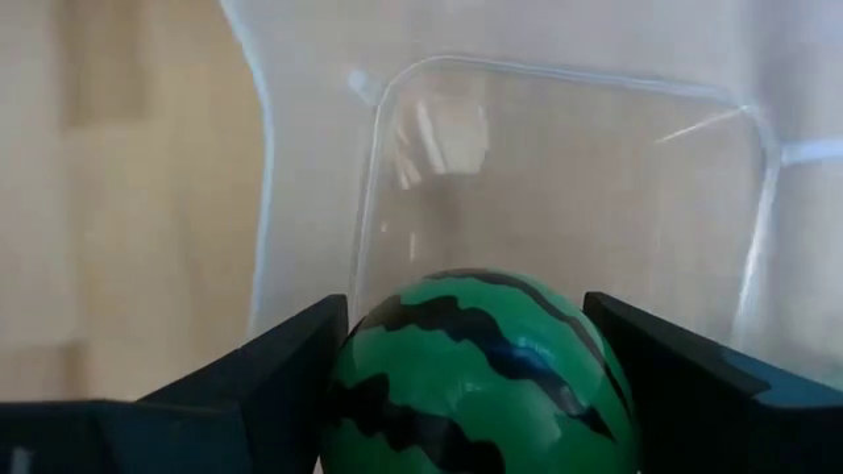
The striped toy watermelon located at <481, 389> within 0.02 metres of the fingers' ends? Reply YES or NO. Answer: NO
